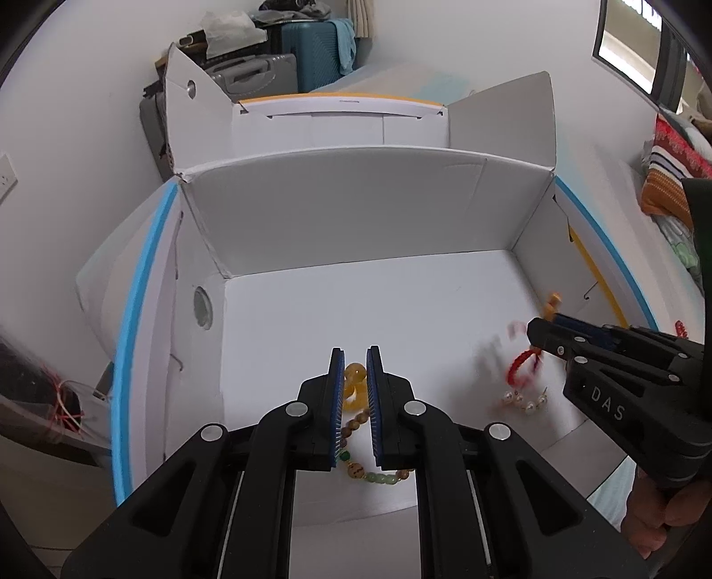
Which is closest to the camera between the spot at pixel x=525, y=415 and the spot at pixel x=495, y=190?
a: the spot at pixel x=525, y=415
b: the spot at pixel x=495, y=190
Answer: a: the spot at pixel x=525, y=415
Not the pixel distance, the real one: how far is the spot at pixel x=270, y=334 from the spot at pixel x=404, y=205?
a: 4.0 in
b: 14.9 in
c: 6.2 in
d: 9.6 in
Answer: c: 6.2 in
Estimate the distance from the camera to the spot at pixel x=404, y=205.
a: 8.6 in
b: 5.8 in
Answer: a: 8.6 in
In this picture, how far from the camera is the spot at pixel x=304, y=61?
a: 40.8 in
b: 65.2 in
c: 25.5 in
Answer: c: 25.5 in
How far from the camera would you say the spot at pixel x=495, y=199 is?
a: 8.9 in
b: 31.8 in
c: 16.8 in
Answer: a: 8.9 in
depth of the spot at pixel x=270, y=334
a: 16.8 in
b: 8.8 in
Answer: b: 8.8 in
